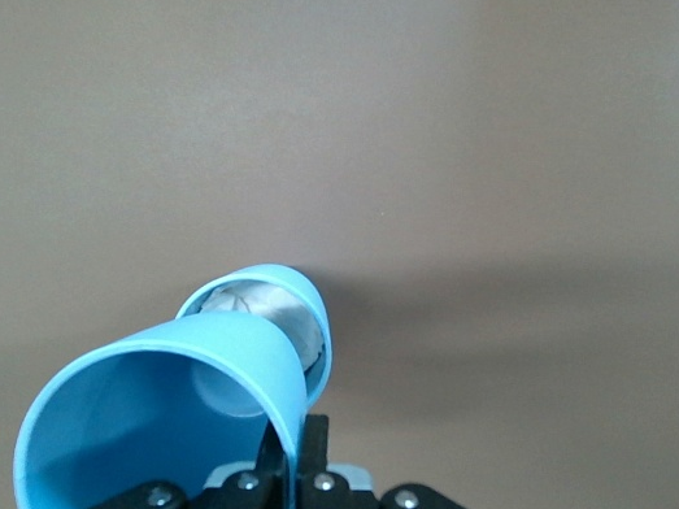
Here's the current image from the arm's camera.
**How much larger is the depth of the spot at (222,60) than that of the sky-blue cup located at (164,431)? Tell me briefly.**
By about 12.9 centimeters.

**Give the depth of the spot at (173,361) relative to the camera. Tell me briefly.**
20.7 centimeters from the camera.

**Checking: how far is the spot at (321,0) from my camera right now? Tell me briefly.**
Somewhere near 31.7 centimeters.

